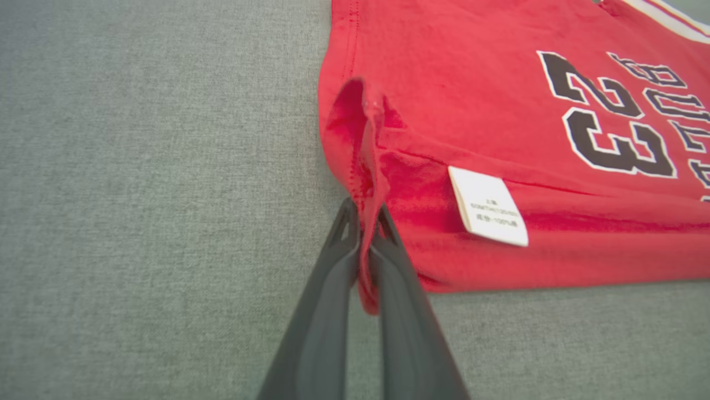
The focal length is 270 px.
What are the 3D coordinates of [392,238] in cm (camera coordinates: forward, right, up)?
(8.7, 1.2, -1.5)

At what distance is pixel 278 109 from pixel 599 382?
0.680 feet

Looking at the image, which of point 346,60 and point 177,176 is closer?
point 177,176

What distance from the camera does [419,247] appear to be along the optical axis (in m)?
0.12

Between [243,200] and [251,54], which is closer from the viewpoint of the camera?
[243,200]

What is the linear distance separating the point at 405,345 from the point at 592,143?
17.9 cm

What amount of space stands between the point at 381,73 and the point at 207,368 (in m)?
0.17

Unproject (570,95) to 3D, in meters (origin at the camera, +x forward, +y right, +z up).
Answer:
(0.175, 0.143, 0.063)

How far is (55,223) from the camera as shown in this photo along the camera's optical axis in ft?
0.36

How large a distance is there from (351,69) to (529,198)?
121 mm

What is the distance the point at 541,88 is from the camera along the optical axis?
6.81 inches

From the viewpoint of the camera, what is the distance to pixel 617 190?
14.6 centimetres

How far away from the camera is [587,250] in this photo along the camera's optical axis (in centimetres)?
13.3

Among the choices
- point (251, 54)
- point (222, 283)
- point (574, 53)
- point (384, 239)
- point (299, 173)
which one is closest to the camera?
point (384, 239)

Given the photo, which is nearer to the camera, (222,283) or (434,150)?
(222,283)

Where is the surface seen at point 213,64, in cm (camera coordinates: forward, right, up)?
(15.8, -8.4, 7.4)

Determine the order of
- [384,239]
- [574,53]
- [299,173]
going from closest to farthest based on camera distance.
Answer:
[384,239] < [299,173] < [574,53]

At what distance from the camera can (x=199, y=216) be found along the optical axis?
0.12 m

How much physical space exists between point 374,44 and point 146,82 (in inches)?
5.37

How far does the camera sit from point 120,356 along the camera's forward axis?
0.10 metres

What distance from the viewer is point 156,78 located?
0.490 ft

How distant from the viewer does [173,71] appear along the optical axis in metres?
0.15

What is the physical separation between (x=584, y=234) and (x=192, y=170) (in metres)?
0.20
